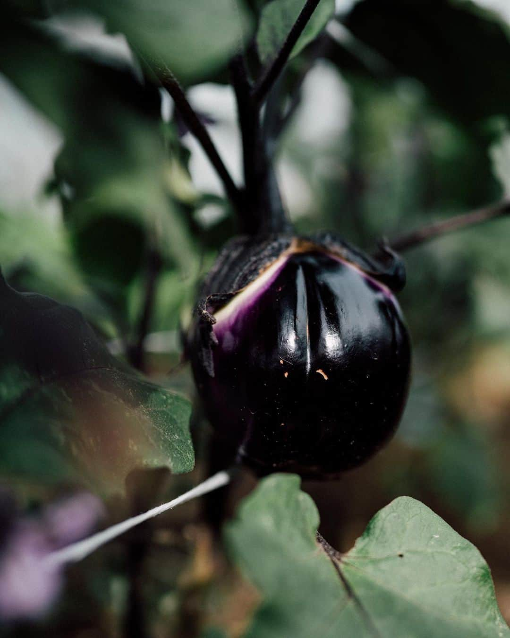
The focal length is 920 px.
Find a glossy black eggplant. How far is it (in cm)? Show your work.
Location: (301, 353)
Edge pixels: (284, 237), (318, 476)
Apparent size = √((318 − 284)² + (476 − 237)²) = 241 px
Physical size ≈ 10.6 cm
Depth = focal length × physical size / apparent size = 920 × 10.6 / 241 = 40.5 cm
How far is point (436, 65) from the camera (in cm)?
61.1
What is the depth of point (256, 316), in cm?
39.8
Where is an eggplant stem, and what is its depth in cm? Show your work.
Location: (256, 162)
Edge pixels: (238, 56), (268, 231)
Apparent size = √((268 − 238)² + (231 − 56)²) = 178 px
Physical size ≈ 8.9 cm
Depth = focal length × physical size / apparent size = 920 × 8.9 / 178 = 46.0 cm
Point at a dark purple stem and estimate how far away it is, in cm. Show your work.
Location: (197, 130)
Edge pixels: (157, 61), (242, 207)
Apparent size = √((242 − 157)² + (207 − 61)²) = 169 px
Physical size ≈ 7.7 cm
Depth = focal length × physical size / apparent size = 920 × 7.7 / 169 = 41.9 cm
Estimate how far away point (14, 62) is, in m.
0.400
